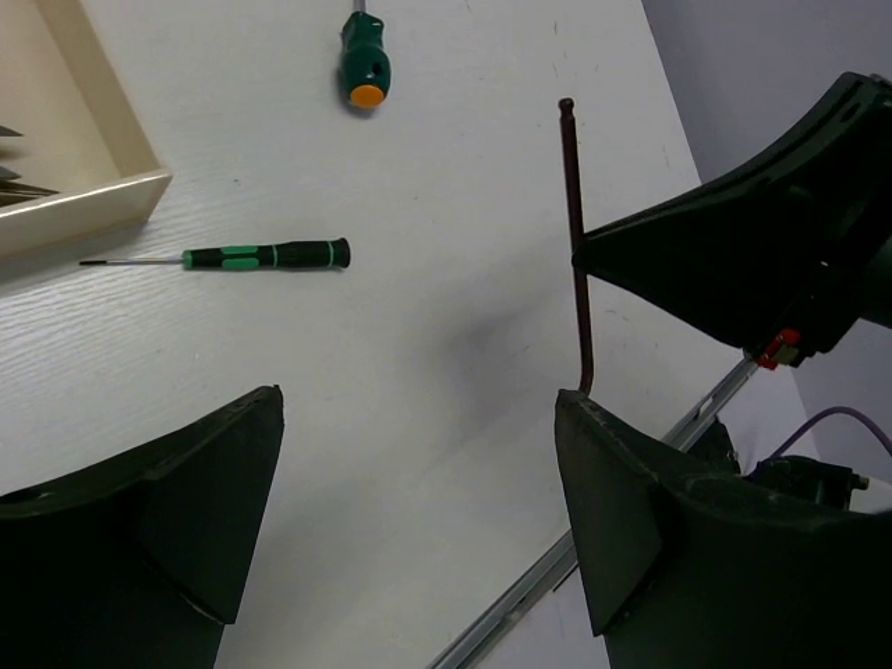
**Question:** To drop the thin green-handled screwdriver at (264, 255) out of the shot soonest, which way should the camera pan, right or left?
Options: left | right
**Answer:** right

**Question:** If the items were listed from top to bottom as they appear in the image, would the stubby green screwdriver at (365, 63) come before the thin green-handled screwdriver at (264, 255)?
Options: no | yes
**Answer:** yes

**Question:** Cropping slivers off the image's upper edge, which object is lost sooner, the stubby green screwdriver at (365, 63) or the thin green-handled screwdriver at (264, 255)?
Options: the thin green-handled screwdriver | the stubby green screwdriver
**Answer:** the stubby green screwdriver

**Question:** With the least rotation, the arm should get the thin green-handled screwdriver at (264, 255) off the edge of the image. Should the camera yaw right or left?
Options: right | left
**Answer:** right

